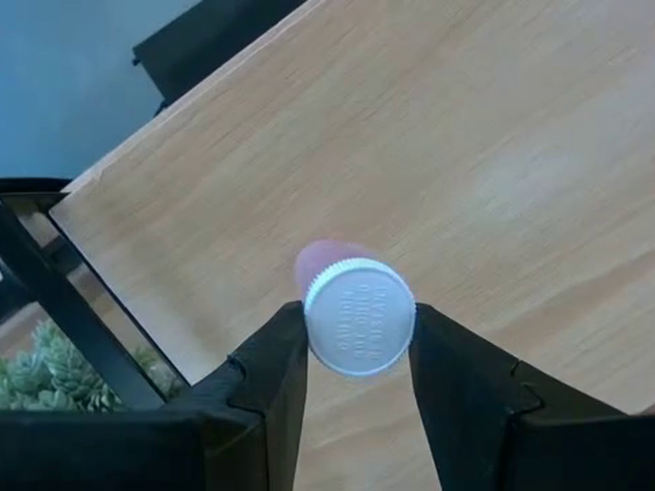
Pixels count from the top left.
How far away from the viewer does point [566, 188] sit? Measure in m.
0.150 m
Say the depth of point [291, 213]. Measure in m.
0.150 m
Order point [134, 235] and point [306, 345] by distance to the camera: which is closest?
point [306, 345]
